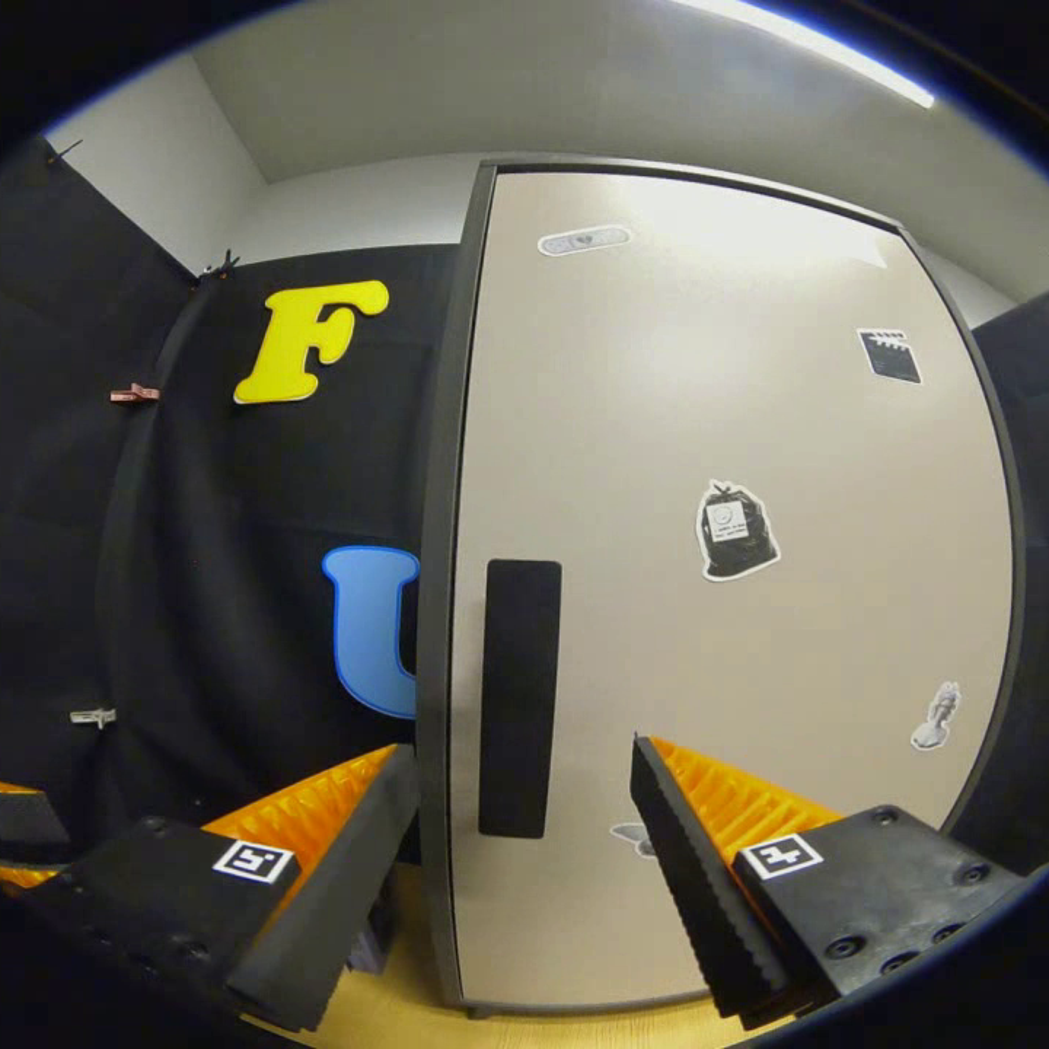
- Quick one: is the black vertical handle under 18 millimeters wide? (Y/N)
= N
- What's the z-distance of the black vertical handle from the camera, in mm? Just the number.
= 199
